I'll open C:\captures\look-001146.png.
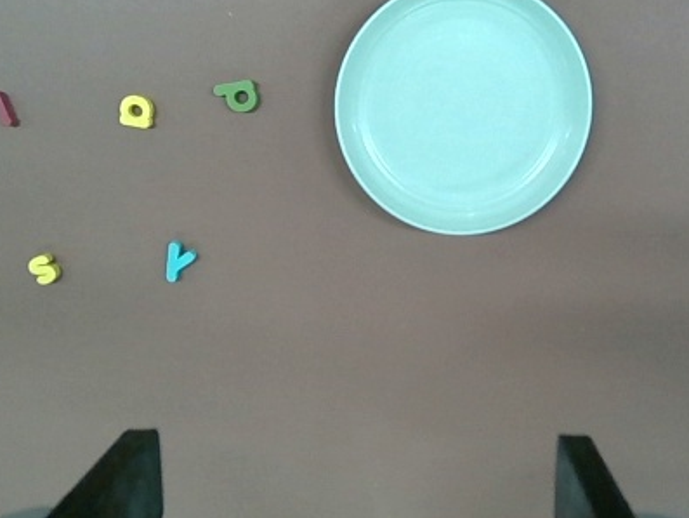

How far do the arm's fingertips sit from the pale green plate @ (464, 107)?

~40.4 cm

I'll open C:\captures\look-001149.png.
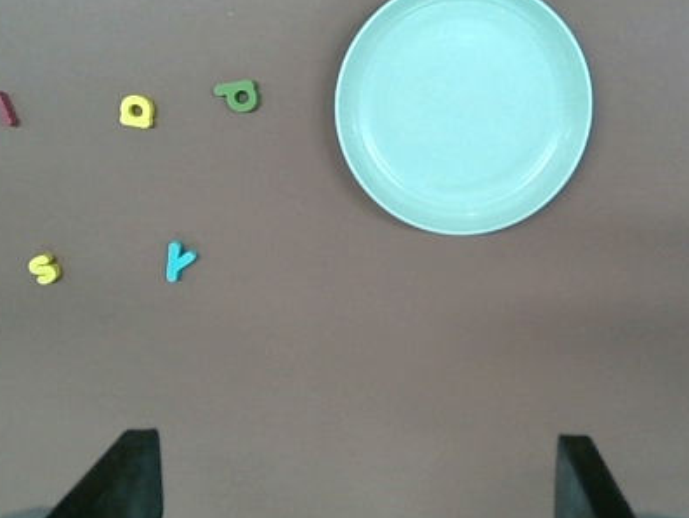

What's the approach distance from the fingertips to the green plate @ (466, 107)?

~38.9 cm

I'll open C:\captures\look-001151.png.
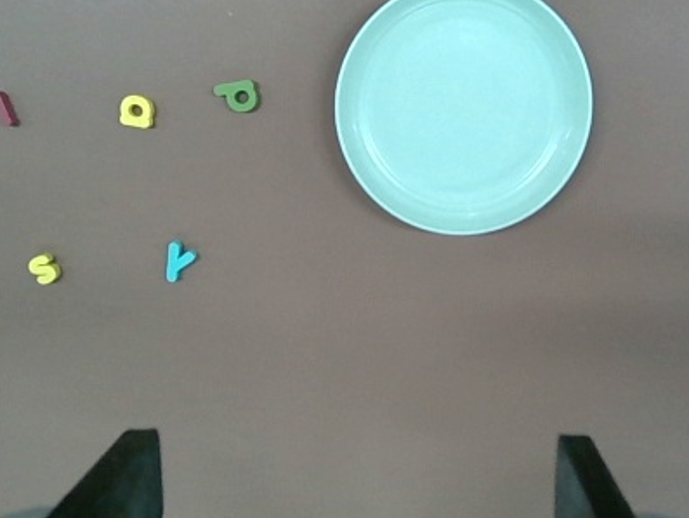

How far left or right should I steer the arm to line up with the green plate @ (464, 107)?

right by 5.9 cm

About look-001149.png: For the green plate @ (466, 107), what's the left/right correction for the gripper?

right by 6.0 cm

